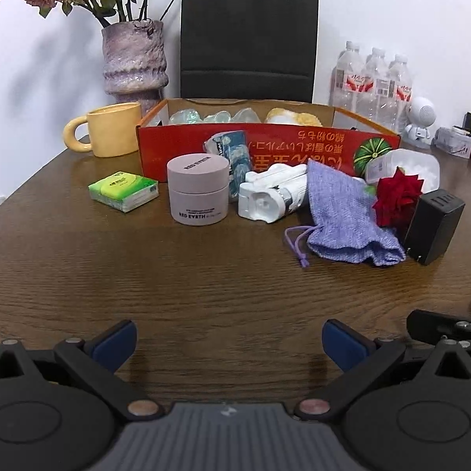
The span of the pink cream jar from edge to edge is 0.05m.
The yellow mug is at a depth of 0.39m.
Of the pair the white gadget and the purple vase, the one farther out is the purple vase.
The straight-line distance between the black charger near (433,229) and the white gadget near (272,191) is 0.14m.
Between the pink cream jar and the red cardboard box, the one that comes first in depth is the pink cream jar.
